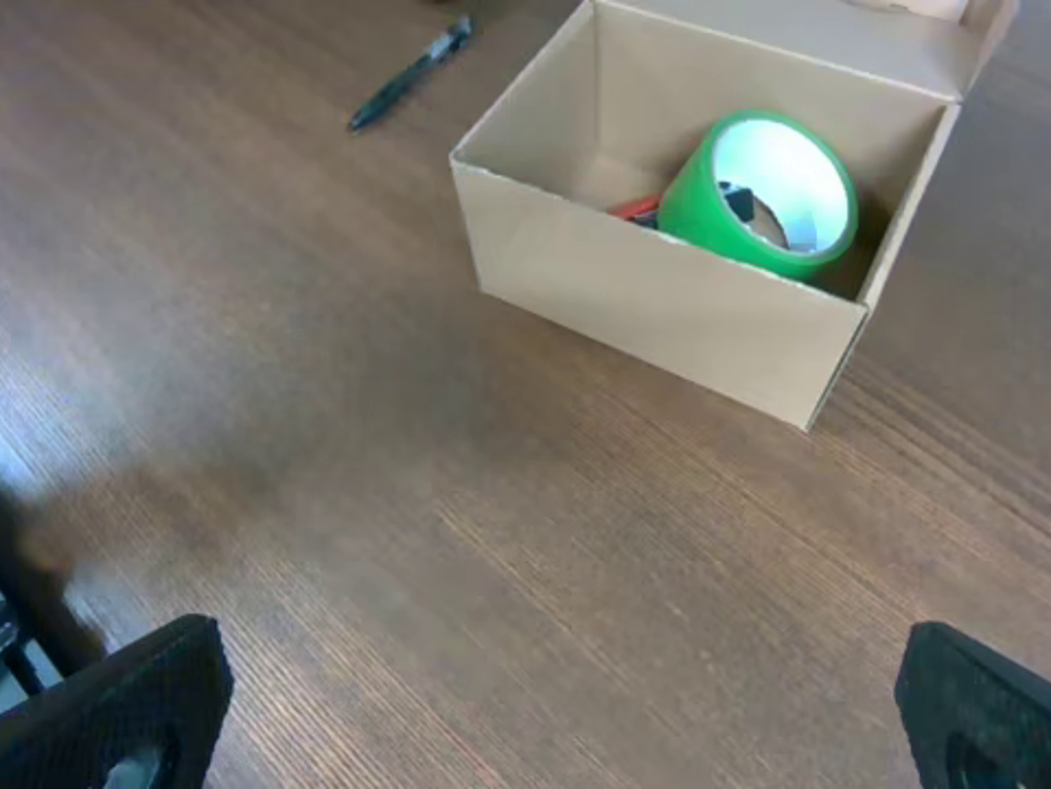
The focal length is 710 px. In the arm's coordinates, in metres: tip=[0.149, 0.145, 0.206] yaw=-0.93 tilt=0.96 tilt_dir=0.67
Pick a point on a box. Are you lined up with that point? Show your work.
Box: at (651, 64)
Where the gripper would land if lowered vertically: (589, 757)
Error right in the image ~ 0.039 m
Error up in the image ~ 0.345 m
Image right, in the arm's axes = (cos(yaw), sin(yaw)) = (cos(-0.93), sin(-0.93)) = (0.598, -0.802)
Image up, in the arm's axes = (-sin(yaw), cos(yaw)) = (0.802, 0.598)
Move = error right * image right + error up * image up = 0.039 * (0.598, -0.802) + 0.345 * (0.802, 0.598) = (0.300, 0.175) m
Goal = tip + move = (0.149, 0.145) + (0.300, 0.175) = (0.449, 0.320) m
Length of the move = sqrt(0.300**2 + 0.175**2) = 0.347 m
Lined up (within 0.02 m)? 0.347 >= 0.02, so no
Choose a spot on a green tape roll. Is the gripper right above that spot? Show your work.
Green tape roll: at (763, 154)
Where the gripper would land if lowered vertically: (589, 757)
Error right in the image ~ 0.093 m
Error up in the image ~ 0.274 m
Image right, in the arm's axes = (cos(yaw), sin(yaw)) = (cos(-0.93), sin(-0.93)) = (0.598, -0.802)
Image up, in the arm's axes = (-sin(yaw), cos(yaw)) = (0.802, 0.598)
Move = error right * image right + error up * image up = 0.093 * (0.598, -0.802) + 0.274 * (0.802, 0.598) = (0.275, 0.089) m
Goal = tip + move = (0.149, 0.145) + (0.275, 0.089) = (0.424, 0.234) m
Length of the move = sqrt(0.275**2 + 0.089**2) = 0.289 m
Lined up (within 0.02 m)? 0.289 >= 0.02, so no
